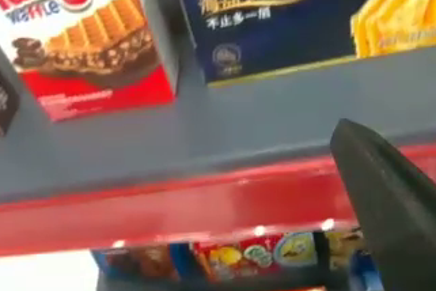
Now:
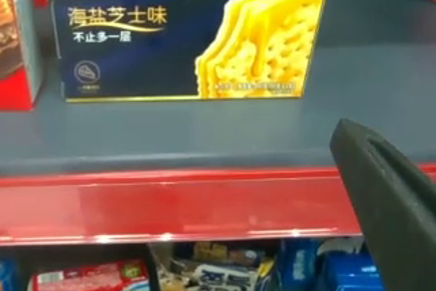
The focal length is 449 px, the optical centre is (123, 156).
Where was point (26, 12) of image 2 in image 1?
[154, 11]
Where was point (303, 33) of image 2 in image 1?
out of view
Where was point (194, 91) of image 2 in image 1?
[352, 52]
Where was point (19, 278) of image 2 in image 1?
hidden
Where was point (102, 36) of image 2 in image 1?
[238, 17]
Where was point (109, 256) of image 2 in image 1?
hidden
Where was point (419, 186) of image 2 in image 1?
on the gripper
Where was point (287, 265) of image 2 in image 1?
out of view
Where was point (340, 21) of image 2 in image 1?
out of view
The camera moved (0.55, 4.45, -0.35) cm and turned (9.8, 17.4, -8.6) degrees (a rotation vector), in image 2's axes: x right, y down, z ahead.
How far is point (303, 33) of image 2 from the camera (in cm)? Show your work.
In image 1: out of view, so can't triangulate
Depth by eye ≈ 27.4 cm
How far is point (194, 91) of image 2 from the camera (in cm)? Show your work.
In image 1: (352, 52)
Lens distortion: small
With the camera's turn undone = (352, 52) rotated by (-9.8, -17.4, 8.6) degrees = (203, 159)
Parallax in y = 159 - 91 = 68 px
Pixels from centre = 159 - 156 = 3 px
Depth = (focal length · move down - pixels from centre · move ahead) / parallax = (449 · 4.45 - 3 · (-0.35)) / 68 = (1998.05 - (-1.05)) / 68 = 1999.1 / 68 = 29.4 cm
